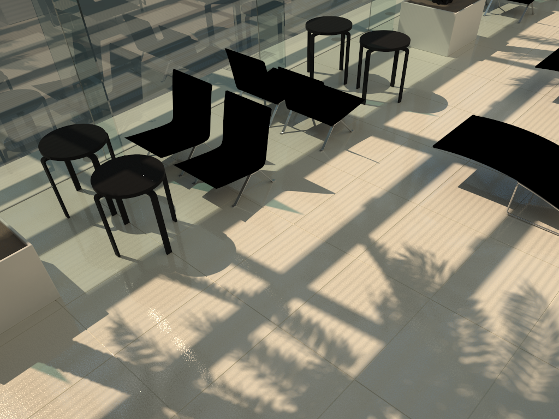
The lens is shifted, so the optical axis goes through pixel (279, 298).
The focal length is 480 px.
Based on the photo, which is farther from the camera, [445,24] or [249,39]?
[445,24]

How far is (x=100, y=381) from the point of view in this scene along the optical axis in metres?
3.81

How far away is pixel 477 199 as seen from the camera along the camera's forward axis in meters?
5.24

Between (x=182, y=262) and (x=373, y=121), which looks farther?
(x=373, y=121)

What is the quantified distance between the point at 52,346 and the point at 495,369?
3.66 metres

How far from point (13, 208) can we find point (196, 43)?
312 centimetres

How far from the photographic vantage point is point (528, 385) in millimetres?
3658

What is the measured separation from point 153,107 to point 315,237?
9.93ft

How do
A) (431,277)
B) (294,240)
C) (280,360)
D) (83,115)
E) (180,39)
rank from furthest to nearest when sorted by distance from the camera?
(180,39)
(83,115)
(294,240)
(431,277)
(280,360)

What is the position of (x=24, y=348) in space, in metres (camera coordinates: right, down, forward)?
(-2.18, 0.43, 4.06)

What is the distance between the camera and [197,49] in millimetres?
6256

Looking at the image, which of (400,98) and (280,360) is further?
(400,98)

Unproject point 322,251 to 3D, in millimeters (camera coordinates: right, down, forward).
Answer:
(429, -468, 4763)

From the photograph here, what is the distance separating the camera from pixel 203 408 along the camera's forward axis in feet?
11.9

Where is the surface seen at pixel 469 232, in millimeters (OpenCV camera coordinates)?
(1945, -670, 4881)

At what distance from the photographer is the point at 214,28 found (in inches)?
248

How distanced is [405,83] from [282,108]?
2012 millimetres

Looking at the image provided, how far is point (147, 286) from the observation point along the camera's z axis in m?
4.51

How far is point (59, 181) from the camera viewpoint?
5728 millimetres

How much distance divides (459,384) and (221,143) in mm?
3811

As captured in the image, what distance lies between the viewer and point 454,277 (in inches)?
175

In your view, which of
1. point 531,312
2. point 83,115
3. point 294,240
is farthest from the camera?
point 83,115

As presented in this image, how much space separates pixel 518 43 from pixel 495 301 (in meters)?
6.25
